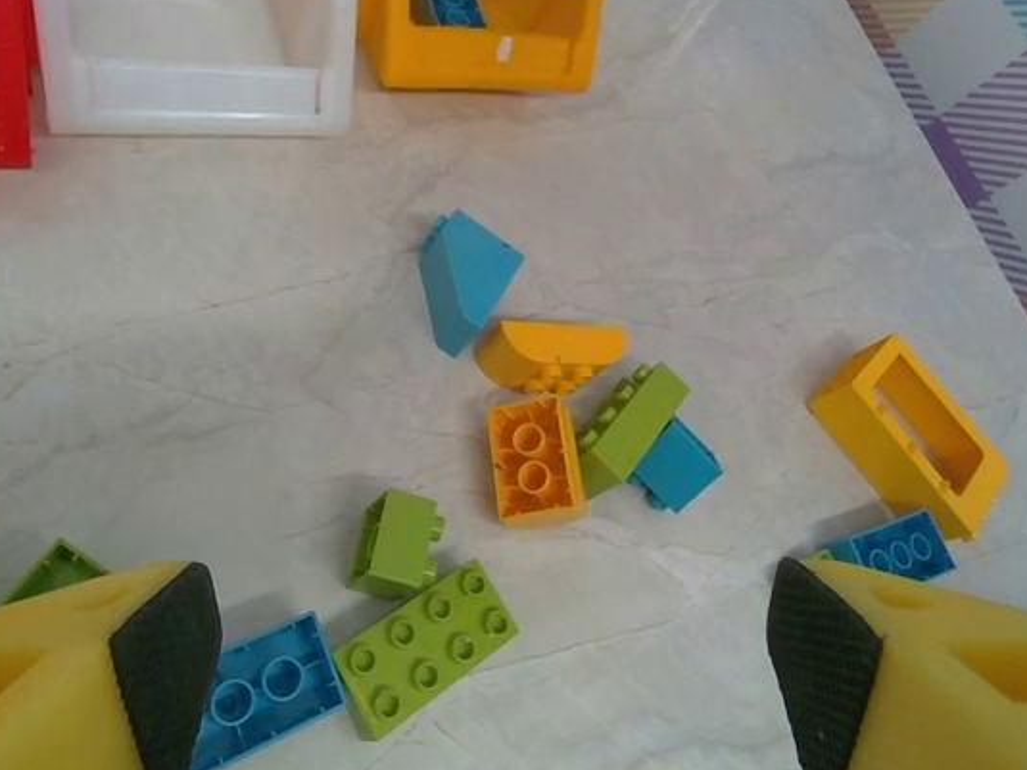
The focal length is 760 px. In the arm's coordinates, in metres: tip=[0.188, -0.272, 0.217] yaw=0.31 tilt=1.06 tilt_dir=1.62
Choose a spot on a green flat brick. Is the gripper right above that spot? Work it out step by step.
Green flat brick: pixel (430, 648)
Spot straight below the gripper: (247, 707)
Offset right in the picture ≈ 0.060 m
Offset up in the picture ≈ 0.020 m
Picture right, in the arm's axes = (cos(yaw), sin(yaw)) = (cos(0.31), sin(0.31)) = (0.952, 0.305)
Picture up, in the arm's axes = (-sin(yaw), cos(yaw)) = (-0.305, 0.952)
Move = offset right × picture right + offset up × picture up = 0.060 × (0.952, 0.305) + 0.020 × (-0.305, 0.952) = (0.051, 0.037) m
New position = tip + move = (0.188, -0.272) + (0.051, 0.037) = (0.239, -0.235) m
Distance to move = √(0.051² + 0.037²) = 0.063 m
Lined up (within 0.02 m)? 0.063 ≥ 0.02, so no
